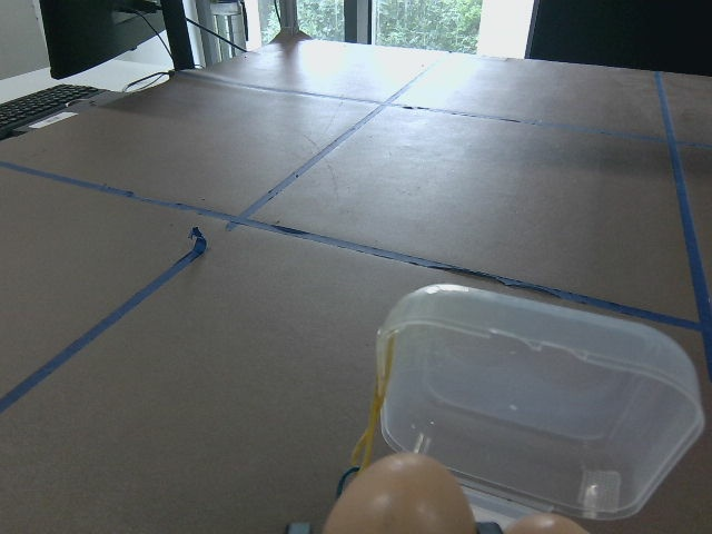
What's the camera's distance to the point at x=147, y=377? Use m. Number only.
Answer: 0.333
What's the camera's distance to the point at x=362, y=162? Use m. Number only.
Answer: 0.622
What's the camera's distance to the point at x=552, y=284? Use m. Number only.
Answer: 0.420
